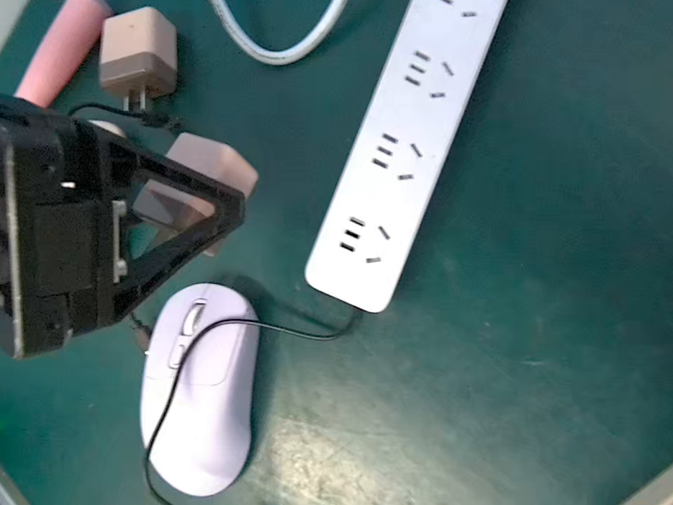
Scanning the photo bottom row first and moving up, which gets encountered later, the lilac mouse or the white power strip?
the white power strip
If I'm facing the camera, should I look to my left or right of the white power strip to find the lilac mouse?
right
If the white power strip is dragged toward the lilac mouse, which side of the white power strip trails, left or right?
right
